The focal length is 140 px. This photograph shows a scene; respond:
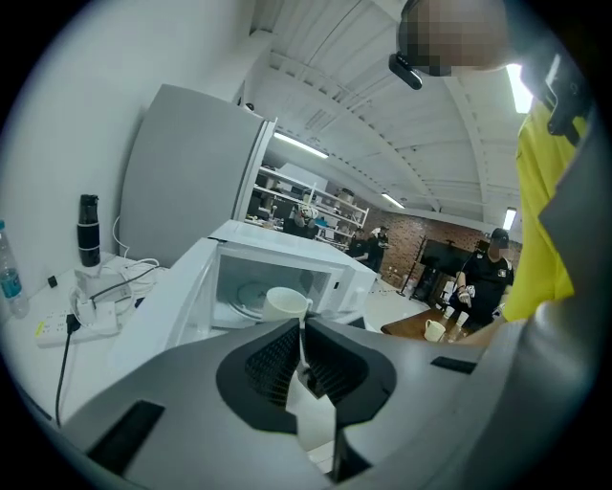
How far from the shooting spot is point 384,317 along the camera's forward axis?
222.9 centimetres

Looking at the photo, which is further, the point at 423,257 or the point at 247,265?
the point at 423,257

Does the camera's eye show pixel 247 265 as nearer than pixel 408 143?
Yes

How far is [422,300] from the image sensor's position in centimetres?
333.3

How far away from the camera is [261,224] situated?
260.5cm

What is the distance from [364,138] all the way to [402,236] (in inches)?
149.59

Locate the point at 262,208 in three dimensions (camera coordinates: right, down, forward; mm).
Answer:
(-974, -847, 3098)

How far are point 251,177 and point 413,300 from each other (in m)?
4.637

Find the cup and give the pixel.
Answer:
(284, 304)

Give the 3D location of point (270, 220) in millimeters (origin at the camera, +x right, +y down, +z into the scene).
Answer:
(-684, -484, 2679)

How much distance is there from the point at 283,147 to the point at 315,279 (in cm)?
389.6

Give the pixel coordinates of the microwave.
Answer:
(315,253)

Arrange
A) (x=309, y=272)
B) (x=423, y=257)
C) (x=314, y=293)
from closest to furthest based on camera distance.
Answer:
(x=314, y=293) < (x=309, y=272) < (x=423, y=257)

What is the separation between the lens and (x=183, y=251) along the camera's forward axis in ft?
1.720

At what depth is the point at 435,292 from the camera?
10.151 feet

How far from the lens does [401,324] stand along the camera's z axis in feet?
2.200

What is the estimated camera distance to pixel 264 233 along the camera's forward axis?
0.456m

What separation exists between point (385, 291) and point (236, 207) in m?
4.012

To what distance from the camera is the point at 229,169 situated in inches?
20.64
